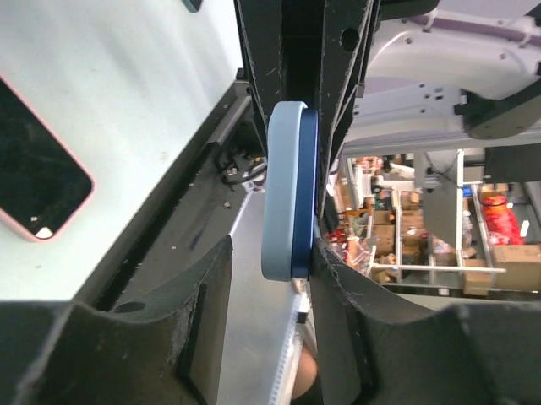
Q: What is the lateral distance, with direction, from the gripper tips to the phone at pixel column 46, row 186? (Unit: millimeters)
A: left: 181 mm
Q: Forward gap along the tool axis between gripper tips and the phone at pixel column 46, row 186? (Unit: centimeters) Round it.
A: 10 cm
